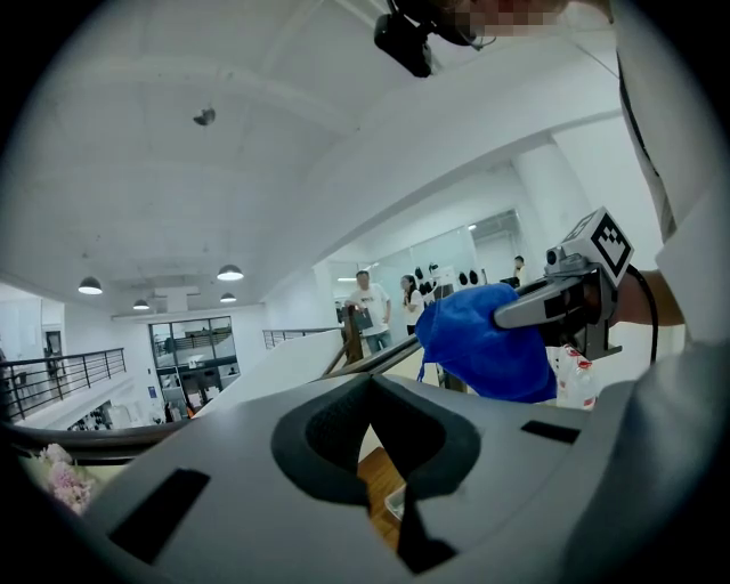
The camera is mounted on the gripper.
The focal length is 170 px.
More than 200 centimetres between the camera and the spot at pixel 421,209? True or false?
true
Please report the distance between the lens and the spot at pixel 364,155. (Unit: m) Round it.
The camera is 1.78 metres from the spot at pixel 364,155.
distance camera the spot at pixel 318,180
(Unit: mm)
Around 2454 millimetres.
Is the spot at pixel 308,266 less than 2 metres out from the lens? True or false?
false
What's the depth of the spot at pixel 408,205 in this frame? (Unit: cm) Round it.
Estimated at 163 centimetres.
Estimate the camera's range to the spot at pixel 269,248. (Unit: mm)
Roughly 4032 millimetres.
